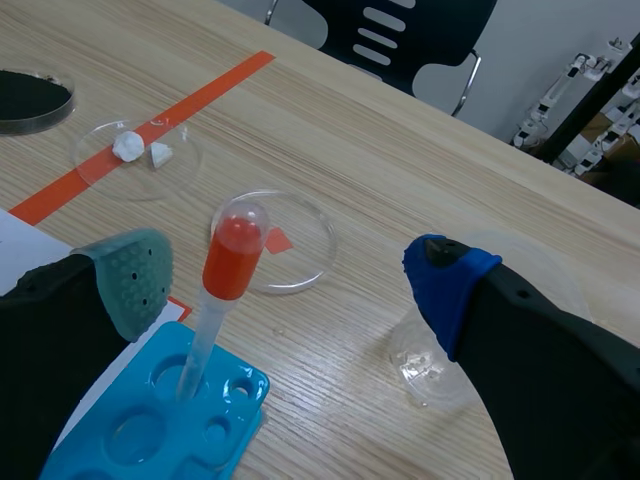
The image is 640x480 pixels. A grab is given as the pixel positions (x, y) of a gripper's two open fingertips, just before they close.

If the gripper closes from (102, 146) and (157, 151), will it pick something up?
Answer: No

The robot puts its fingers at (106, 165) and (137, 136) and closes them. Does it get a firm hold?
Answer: Yes

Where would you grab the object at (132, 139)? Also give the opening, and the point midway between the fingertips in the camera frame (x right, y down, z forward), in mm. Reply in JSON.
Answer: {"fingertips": [[125, 127], [135, 181]], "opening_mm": 61, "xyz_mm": [-150, -65, 297]}

